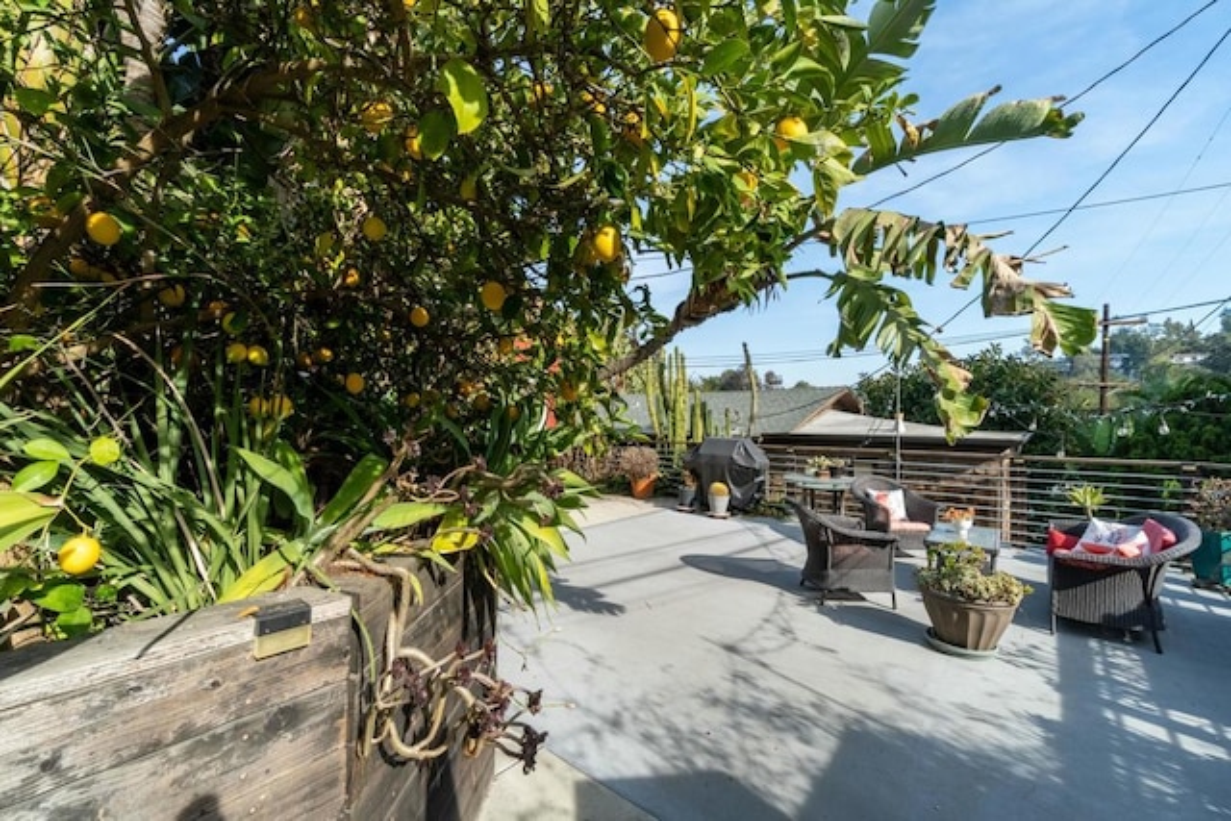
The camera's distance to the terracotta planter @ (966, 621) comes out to 2.78 m.
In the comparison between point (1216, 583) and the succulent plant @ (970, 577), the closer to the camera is the succulent plant @ (970, 577).
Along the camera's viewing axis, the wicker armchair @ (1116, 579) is 2.98 m out.
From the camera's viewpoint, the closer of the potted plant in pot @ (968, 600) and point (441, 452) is point (441, 452).
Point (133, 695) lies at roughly 0.95 m from the camera.
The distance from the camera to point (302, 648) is 1.09 m.
